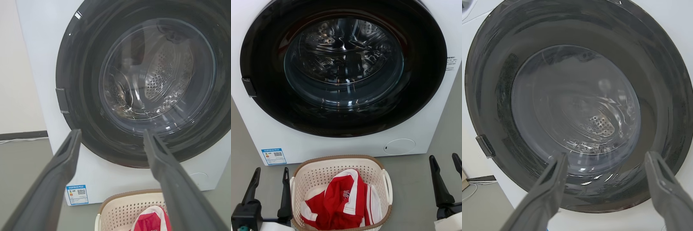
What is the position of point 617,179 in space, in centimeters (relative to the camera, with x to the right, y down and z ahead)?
(9.3, 15.0, 42.7)

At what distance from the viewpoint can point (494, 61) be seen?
1.395ft

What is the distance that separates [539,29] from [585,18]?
8.8cm

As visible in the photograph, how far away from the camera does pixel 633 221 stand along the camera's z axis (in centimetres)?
50.0

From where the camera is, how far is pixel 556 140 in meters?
0.499

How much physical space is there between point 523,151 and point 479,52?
0.808 feet

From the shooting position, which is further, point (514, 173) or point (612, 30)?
point (514, 173)

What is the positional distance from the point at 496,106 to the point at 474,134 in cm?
9.9

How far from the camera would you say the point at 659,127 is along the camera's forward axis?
13.81 inches

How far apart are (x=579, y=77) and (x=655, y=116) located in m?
0.171

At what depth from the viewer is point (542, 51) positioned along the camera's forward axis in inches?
15.61

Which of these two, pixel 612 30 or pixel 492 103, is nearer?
pixel 612 30

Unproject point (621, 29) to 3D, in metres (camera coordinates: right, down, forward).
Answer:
(0.071, -0.138, 0.319)

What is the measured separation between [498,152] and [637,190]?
36.5 cm

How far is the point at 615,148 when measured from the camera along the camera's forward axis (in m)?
0.429

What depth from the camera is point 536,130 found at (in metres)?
0.503

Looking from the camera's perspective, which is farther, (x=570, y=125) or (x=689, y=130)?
(x=570, y=125)

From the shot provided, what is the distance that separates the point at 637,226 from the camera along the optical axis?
1.655 ft

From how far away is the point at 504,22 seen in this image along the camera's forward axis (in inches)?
14.94

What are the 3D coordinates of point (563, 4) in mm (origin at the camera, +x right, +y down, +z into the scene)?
(-21, -179, 337)

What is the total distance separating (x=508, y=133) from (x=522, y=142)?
40mm
